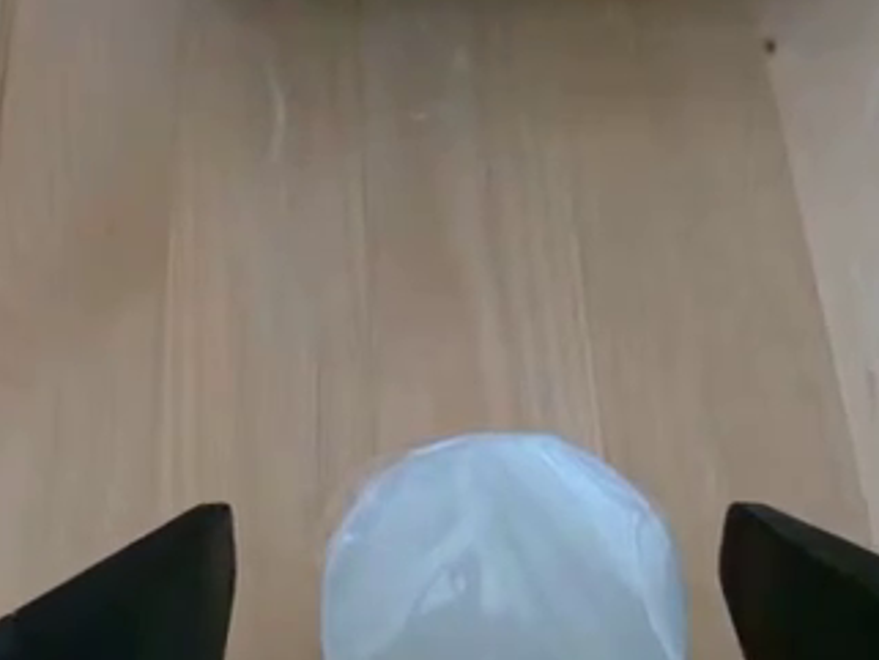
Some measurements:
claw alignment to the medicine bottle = right 0.3 centimeters; down 0.7 centimeters
